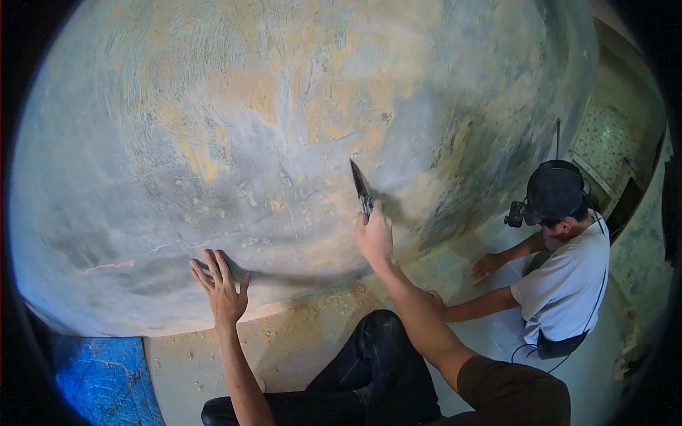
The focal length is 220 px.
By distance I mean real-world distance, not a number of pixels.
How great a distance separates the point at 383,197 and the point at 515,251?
88.5cm

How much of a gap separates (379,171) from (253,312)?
574 mm

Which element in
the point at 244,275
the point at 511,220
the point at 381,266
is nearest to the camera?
the point at 381,266

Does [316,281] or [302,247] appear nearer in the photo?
[302,247]

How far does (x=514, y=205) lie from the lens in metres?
0.564

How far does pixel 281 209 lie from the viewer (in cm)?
38.2

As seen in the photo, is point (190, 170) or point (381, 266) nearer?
point (190, 170)

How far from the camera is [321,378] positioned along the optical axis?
46.7cm

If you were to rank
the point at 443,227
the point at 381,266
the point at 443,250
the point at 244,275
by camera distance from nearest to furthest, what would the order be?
the point at 381,266
the point at 244,275
the point at 443,227
the point at 443,250

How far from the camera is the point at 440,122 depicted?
0.398 metres

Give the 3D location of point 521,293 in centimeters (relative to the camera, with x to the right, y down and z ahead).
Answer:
(50.7, 23.7, 44.5)

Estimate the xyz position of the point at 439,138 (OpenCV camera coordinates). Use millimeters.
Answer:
(207, -161, 432)

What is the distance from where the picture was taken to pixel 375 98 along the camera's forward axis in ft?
1.002

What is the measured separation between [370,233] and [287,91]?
0.283 metres

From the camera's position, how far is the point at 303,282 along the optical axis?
602 millimetres

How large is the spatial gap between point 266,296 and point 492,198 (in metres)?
0.998

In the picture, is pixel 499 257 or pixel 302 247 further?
pixel 499 257

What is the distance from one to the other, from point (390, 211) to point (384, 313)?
0.950ft

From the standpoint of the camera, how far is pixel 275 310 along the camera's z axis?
645 millimetres

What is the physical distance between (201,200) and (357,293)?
612mm

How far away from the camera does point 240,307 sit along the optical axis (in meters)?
0.397

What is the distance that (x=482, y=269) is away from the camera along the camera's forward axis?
842 mm

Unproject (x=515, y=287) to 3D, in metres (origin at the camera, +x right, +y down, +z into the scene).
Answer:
(0.502, 0.226, 0.472)
